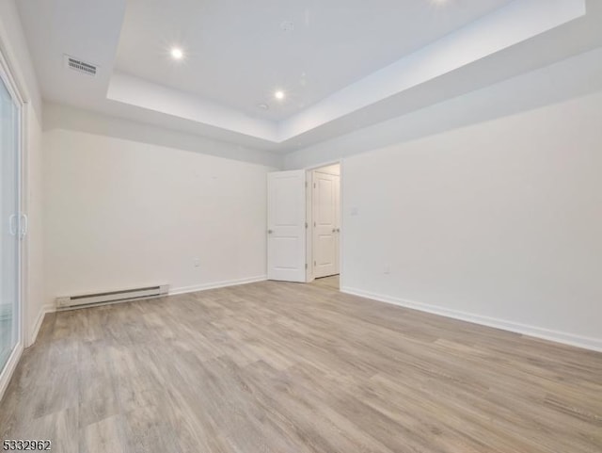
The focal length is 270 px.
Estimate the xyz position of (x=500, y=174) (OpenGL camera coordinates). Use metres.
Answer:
(2.08, 0.54, -2.79)

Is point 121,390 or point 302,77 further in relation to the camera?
point 302,77

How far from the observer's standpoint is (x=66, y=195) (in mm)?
3381

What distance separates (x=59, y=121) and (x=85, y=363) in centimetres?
298

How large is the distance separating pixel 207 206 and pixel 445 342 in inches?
151

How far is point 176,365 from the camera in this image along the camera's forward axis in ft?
6.72

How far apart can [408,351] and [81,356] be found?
2706 mm

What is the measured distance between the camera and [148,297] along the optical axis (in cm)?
390

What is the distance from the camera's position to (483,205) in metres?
2.92

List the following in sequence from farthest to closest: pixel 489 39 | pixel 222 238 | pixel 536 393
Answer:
pixel 222 238
pixel 489 39
pixel 536 393

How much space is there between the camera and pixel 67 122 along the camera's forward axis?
3.39 metres

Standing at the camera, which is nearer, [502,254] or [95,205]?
[502,254]

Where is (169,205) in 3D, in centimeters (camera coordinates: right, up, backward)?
(-203, 32, -416)

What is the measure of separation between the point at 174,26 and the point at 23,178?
186 centimetres

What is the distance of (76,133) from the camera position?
3443mm

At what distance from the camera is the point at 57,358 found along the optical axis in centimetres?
215

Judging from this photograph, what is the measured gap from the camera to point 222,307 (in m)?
3.54

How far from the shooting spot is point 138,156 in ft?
12.8

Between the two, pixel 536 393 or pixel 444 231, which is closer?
pixel 536 393

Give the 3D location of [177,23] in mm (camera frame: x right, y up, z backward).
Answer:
(-1109, 1822, -2410)

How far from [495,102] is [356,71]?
1.54 metres

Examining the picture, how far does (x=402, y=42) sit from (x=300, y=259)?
11.7 ft

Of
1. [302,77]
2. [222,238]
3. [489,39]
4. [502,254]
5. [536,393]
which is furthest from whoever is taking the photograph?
[222,238]
